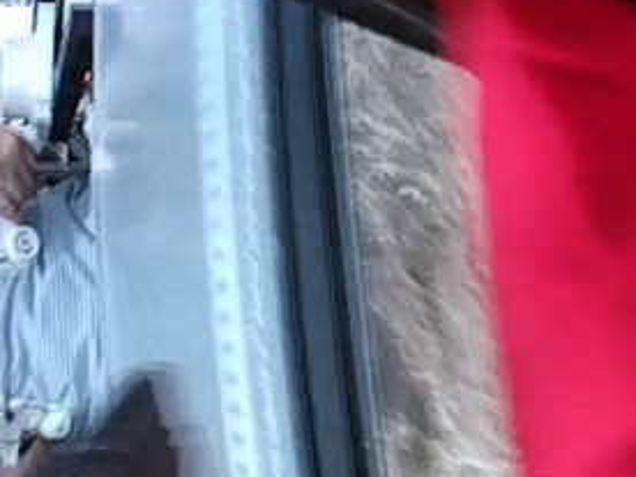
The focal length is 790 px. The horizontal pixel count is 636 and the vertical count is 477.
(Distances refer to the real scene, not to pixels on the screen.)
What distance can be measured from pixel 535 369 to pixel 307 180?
0.15 m

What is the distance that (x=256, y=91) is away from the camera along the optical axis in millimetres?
246

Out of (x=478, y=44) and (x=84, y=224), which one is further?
(x=84, y=224)

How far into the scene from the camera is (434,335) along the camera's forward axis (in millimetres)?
154

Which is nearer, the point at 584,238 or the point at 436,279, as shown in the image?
the point at 584,238

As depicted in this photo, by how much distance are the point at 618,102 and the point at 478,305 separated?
7.7cm

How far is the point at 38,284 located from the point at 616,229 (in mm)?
894

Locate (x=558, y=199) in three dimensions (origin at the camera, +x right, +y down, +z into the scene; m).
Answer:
(0.020, -0.003, 0.064)

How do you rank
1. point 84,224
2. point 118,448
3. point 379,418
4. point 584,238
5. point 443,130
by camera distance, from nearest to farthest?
point 584,238 < point 118,448 < point 443,130 < point 379,418 < point 84,224

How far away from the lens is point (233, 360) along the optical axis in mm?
274

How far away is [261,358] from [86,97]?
2.150 ft

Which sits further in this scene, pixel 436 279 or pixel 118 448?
pixel 436 279

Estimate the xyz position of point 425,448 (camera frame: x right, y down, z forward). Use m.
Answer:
(0.021, 0.044, 0.161)

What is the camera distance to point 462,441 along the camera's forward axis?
0.481 feet

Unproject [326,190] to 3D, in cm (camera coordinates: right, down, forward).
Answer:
(0.2, -1.2, 20.1)

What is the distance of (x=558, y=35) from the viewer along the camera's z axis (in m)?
0.07

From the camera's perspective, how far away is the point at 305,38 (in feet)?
0.70

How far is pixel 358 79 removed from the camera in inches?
7.09

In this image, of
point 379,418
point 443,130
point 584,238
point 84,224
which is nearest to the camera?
point 584,238

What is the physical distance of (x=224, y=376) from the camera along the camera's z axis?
289 mm

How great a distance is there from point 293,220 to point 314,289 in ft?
0.08

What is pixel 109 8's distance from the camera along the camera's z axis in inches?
22.73

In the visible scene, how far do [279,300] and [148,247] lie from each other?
201 mm
